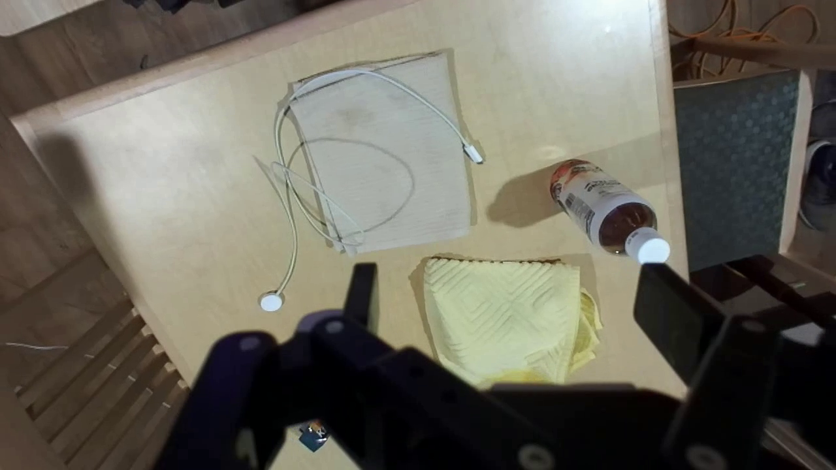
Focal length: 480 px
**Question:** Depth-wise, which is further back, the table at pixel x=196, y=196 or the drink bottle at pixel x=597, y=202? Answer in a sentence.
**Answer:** I think the table.

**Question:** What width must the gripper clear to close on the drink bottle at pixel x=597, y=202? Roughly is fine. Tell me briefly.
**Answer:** Something like 7 cm.

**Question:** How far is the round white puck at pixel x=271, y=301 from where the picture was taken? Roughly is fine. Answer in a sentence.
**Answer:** It's about 66 cm away.

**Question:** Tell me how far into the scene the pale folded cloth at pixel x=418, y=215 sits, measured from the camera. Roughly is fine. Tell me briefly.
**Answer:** Roughly 61 cm from the viewpoint.

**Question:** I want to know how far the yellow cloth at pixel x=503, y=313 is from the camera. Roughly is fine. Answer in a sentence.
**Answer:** I'd say 64 cm.

